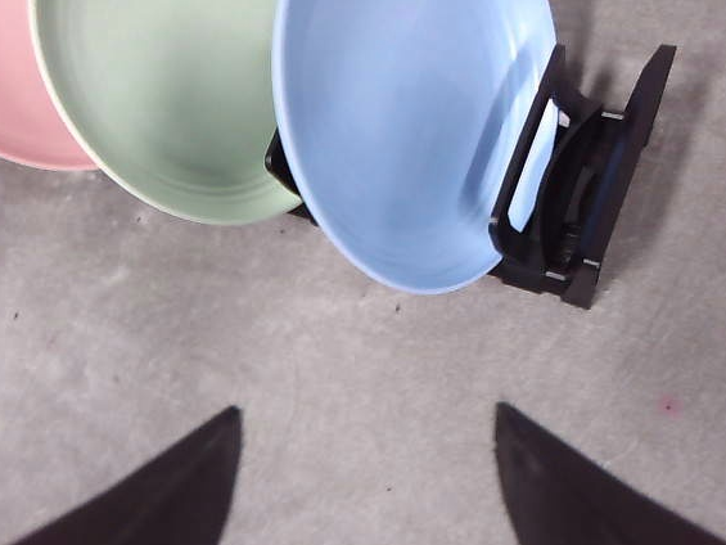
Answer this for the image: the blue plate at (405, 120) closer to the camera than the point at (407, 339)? yep
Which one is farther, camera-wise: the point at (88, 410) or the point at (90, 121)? the point at (88, 410)
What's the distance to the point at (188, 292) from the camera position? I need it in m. 0.403 m
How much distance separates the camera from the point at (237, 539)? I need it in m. 0.346 m
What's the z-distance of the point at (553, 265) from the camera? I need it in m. 0.323 m
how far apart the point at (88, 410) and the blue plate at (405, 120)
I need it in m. 0.292 m
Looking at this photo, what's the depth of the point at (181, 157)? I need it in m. 0.339 m
